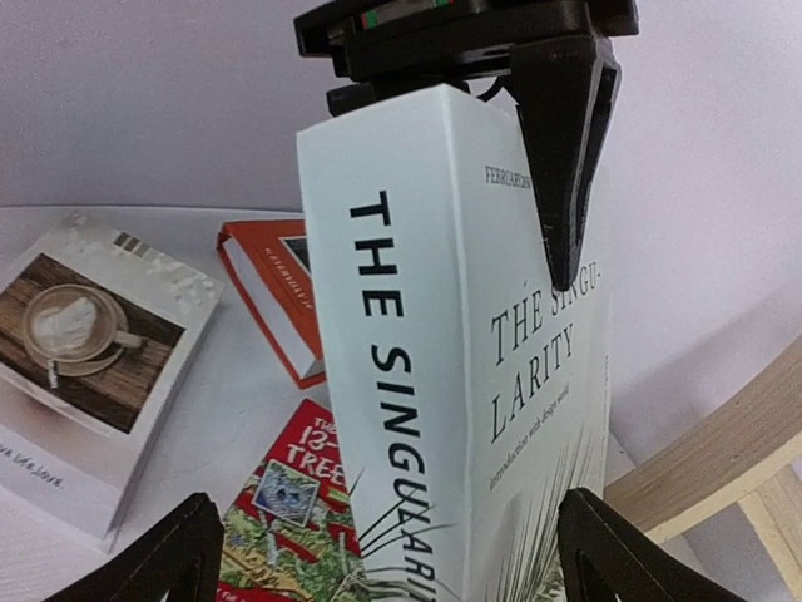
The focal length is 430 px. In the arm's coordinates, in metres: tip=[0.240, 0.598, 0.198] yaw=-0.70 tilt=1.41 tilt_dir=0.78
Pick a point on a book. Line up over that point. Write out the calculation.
Book: pixel (425, 376)
Where the gripper would land: (389, 521)
Error right in the image ≈ -0.011 m (measured parallel to the ground, though from here the point appears right of the landing spot)
Error up in the image ≈ 0.016 m
Image right, in the arm's axes = (cos(yaw), sin(yaw)) = (cos(-0.70), sin(-0.70)) = (0.765, -0.644)
Image up, in the arm's axes = (-sin(yaw), cos(yaw)) = (0.644, 0.765)
Move = error right * image right + error up * image up = -0.011 * (0.765, -0.644) + 0.016 * (0.644, 0.765) = (0.002, 0.019) m
New position = tip + move = (0.240, 0.598) + (0.002, 0.019) = (0.242, 0.617) m
Distance to move = sqrt(0.002^2 + 0.019^2) = 0.019 m
Lined up to begin with (within 0.02 m)? 0.019 < 0.02, so yes
